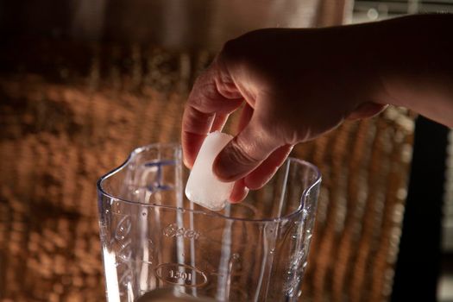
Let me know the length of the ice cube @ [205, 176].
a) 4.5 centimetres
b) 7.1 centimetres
a) 4.5 centimetres
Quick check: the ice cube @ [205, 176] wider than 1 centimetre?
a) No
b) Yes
b) Yes
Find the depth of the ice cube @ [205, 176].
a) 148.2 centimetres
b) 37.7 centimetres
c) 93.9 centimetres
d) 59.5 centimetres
d) 59.5 centimetres
